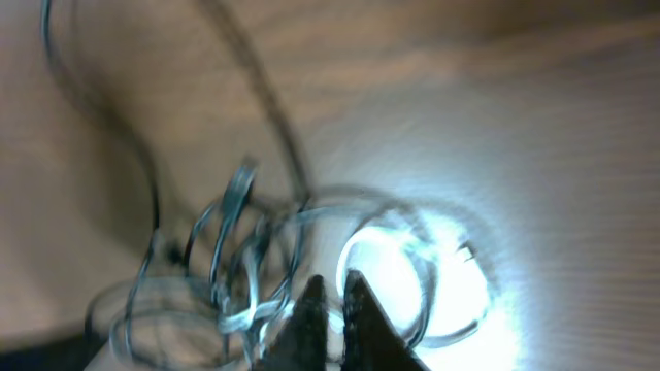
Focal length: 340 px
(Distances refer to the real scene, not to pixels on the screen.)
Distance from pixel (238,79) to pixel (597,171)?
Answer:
198 millimetres
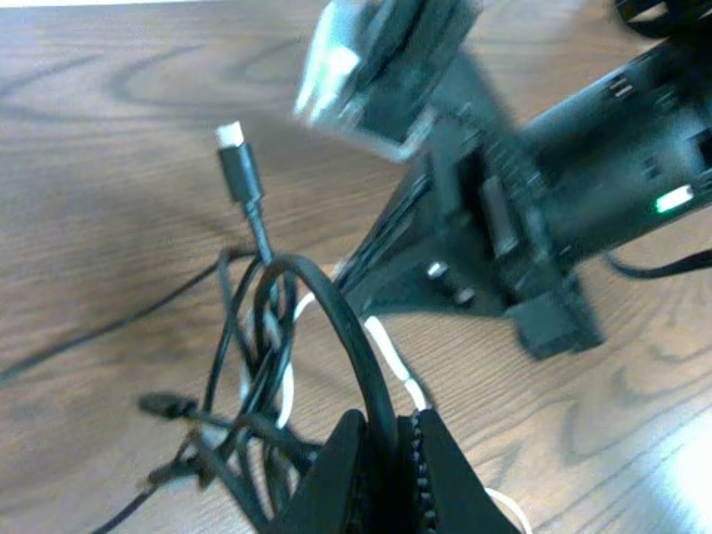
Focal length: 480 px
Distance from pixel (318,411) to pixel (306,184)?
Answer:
206 millimetres
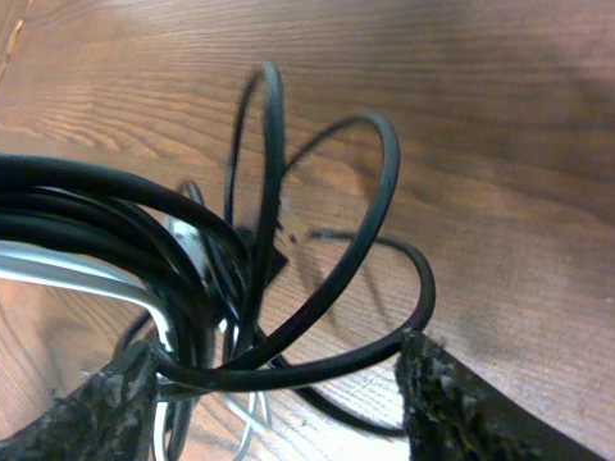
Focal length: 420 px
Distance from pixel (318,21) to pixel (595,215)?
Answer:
233 millimetres
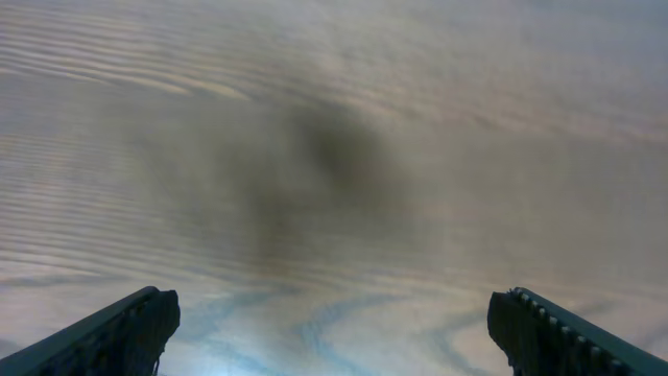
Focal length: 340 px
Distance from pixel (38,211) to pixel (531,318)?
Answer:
364 millimetres
